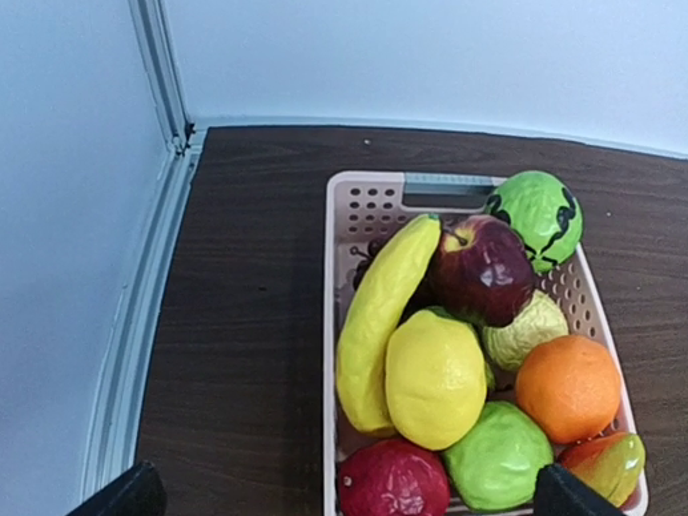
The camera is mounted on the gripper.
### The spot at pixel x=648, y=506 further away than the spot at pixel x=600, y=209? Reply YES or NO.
NO.

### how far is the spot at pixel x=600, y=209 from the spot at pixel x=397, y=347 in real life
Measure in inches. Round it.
Around 15 inches.

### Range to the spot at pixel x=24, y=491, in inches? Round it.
Around 9 inches.

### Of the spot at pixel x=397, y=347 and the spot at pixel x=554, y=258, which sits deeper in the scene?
The spot at pixel x=554, y=258.

